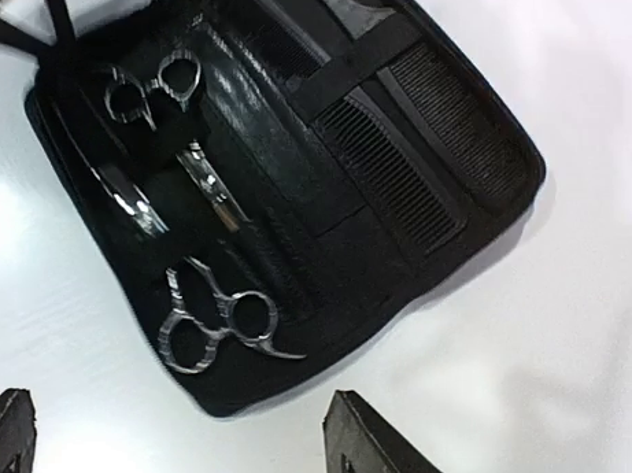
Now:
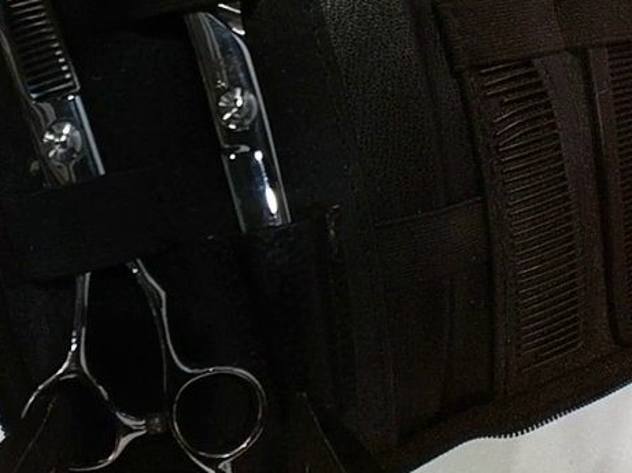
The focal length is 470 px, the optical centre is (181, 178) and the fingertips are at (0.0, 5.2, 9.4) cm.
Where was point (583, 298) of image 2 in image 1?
[440, 197]
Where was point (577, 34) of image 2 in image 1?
[366, 69]
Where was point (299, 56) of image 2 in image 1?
[231, 152]
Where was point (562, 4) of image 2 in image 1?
[352, 60]
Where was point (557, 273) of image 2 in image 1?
[412, 190]
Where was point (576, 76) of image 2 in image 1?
[374, 90]
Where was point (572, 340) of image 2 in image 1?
[448, 224]
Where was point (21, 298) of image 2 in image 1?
[148, 293]
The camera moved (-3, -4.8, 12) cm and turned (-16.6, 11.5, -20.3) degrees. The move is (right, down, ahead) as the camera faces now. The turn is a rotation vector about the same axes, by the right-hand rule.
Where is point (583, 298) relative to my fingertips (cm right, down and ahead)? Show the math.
In image 1: (440, 197)
Lens distortion: too large to triangulate
Depth: about 9.2 cm
Right of the camera: about 11.0 cm
Down from the camera: about 3.3 cm
Offset = (right, down, depth) - fingertips = (11.0, 3.3, 9.2) - (0.0, 5.2, 9.4) = (11.0, -1.9, -0.2) cm
Between the fingers? no
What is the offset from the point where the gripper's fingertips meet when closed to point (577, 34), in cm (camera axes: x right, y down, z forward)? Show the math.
In image 1: (366, 69)
Lens distortion: too large to triangulate
Depth: about 8.8 cm
Right of the camera: about 10.4 cm
Down from the camera: about -3.7 cm
Offset = (right, down, depth) - fingertips = (10.4, -3.7, 8.8) - (0.0, 5.2, 9.4) = (10.4, -8.9, -0.6) cm
Between the fingers? no
